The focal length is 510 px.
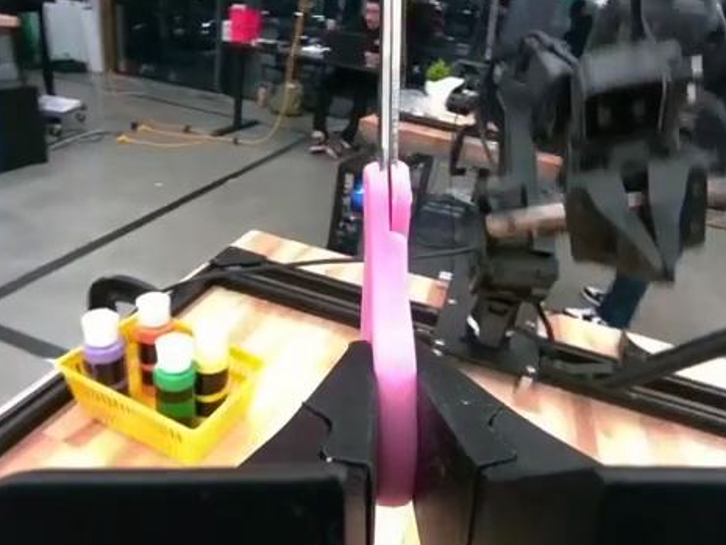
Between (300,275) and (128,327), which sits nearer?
(128,327)

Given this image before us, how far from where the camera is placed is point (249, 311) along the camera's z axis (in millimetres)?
640

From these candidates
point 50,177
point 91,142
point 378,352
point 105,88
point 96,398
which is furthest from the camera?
point 105,88

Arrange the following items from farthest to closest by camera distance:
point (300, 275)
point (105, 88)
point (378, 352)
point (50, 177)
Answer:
point (105, 88) > point (50, 177) > point (300, 275) > point (378, 352)

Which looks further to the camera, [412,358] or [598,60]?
[598,60]

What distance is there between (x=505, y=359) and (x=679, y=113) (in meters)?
0.35

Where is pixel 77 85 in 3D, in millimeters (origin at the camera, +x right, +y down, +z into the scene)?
(-2887, -1892, 4988)

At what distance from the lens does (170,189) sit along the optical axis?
3.23 meters

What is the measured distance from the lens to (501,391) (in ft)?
1.89

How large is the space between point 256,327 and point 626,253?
17.24 inches

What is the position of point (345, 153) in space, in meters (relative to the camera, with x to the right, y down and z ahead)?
(-0.156, -1.036, 4.439)

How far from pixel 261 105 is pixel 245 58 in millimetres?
618

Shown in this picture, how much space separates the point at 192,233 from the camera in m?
2.74

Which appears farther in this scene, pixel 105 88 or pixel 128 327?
pixel 105 88

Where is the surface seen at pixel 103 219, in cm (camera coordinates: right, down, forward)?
(-142.3, -29.1, 271.5)

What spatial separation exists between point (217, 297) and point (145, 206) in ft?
8.46

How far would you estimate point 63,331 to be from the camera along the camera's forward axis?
183.9 cm

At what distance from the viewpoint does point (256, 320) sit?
24.62 inches

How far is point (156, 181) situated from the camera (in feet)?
10.91

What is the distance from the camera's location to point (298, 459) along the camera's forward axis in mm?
59

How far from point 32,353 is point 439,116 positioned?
1.69m

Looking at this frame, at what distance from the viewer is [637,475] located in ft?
0.12

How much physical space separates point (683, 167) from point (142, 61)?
6.10 metres
